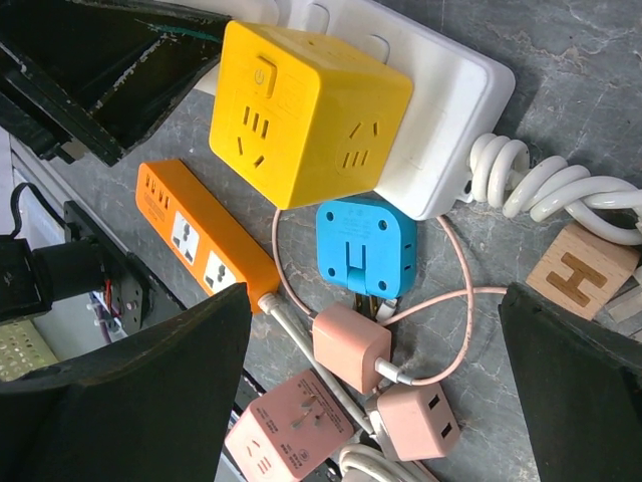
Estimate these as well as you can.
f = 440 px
Which sideways error, right or left from the camera's view, does the orange power strip have when the gripper is the reference?
Answer:
left
If the orange power strip were pushed sideways toward the image's nearest edge, would it go left or right?
Answer:
left
